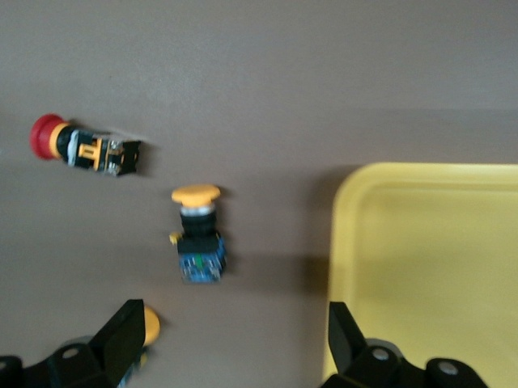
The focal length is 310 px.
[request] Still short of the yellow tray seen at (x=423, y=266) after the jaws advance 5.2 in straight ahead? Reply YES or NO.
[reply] NO
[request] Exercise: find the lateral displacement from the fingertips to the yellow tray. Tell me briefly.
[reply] Estimate: 5.9 in right.
